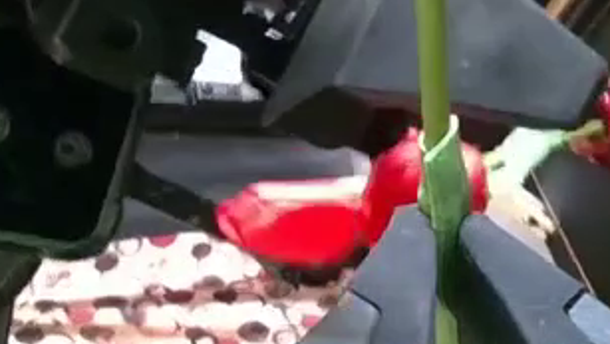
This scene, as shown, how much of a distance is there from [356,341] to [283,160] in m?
0.45

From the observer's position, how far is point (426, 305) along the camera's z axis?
0.07 m

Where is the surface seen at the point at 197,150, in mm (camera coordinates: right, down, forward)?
(-78, -17, 501)

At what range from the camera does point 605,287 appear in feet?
1.60

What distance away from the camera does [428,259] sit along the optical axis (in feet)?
0.27

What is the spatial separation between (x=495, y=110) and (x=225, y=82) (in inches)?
15.81

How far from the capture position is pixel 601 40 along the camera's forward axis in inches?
19.08

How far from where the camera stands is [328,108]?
142 millimetres

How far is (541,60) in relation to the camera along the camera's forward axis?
105 millimetres

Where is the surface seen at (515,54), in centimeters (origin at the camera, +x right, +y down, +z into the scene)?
(3.7, -2.0, 10.7)

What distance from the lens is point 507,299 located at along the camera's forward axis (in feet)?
0.24

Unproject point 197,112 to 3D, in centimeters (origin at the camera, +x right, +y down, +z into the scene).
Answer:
(-7.6, -4.4, 48.5)

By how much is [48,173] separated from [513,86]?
97 mm

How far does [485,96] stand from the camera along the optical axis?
0.356ft

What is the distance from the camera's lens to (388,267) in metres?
0.08
